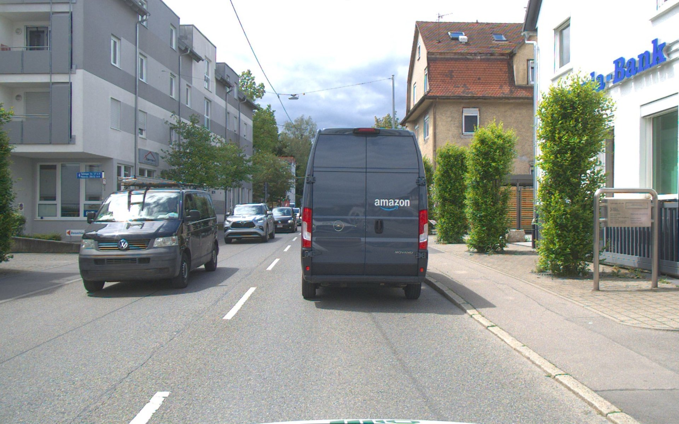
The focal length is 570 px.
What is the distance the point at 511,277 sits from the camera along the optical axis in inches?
457

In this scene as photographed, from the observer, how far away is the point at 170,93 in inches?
1346

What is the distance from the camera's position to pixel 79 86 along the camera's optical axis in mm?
24380

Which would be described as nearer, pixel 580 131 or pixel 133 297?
pixel 133 297

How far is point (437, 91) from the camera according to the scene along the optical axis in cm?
3589

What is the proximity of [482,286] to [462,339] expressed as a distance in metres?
2.23

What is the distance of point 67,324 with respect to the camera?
783cm

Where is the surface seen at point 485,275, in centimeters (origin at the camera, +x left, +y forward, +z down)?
(-299, 1214, 135)

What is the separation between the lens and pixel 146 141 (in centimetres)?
3073

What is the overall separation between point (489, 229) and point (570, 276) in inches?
231

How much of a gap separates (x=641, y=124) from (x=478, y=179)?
5363 millimetres

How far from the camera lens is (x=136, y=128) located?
2954 centimetres

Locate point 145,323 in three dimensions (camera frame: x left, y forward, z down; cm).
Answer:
(268, 767, 147)

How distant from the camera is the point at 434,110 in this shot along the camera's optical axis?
36.2 metres

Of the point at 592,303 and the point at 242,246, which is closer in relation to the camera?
the point at 592,303

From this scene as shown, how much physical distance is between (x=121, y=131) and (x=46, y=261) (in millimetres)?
11874

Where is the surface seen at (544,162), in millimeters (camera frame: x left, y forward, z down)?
(-4135, 11826, -909)

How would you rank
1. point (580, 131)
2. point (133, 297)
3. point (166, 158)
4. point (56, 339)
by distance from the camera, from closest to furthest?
point (56, 339), point (133, 297), point (580, 131), point (166, 158)

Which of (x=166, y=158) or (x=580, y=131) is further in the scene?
(x=166, y=158)

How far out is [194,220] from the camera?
38.0ft

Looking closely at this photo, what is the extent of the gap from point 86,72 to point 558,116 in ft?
67.4

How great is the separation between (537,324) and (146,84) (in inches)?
1098

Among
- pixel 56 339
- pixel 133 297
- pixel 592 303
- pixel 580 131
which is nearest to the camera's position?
pixel 56 339
